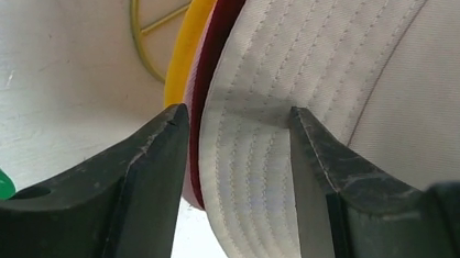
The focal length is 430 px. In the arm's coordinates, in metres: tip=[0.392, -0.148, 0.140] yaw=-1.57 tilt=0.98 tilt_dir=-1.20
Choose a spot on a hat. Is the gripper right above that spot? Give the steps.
Hat: pixel (429, 9)
Going straight down, the gripper lands at: (238, 116)
Offset right in the image ≈ 0.044 m
Offset up in the image ≈ 0.036 m
Image right, in the arm's axes = (cos(yaw), sin(yaw)) = (cos(-1.57), sin(-1.57)) = (0.001, -1.000)
Image up, in the arm's axes = (-sin(yaw), cos(yaw)) = (1.000, 0.001)
Move = offset right * image right + offset up * image up = 0.044 * (0.001, -1.000) + 0.036 * (1.000, 0.001) = (0.036, -0.044) m
Target = tip + move = (0.392, -0.148) + (0.036, -0.044) = (0.428, -0.192) m
Distance to move = sqrt(0.036^2 + (-0.044)^2) = 0.057 m
Lined up (within 0.02 m)? 0.057 >= 0.02, so no
